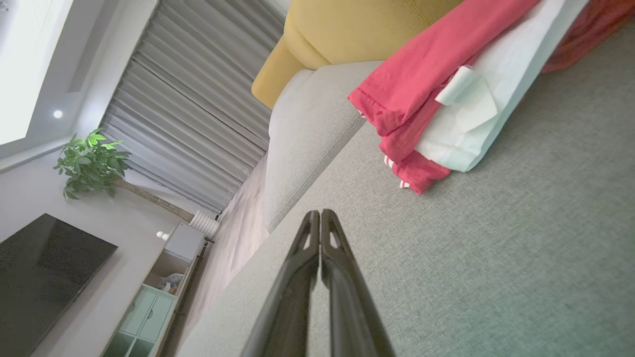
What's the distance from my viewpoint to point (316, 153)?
0.60 metres
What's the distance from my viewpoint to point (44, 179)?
2.55 metres
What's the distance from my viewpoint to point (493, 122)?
0.15 metres
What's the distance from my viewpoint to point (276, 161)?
0.83 metres
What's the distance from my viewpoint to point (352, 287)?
0.07 metres
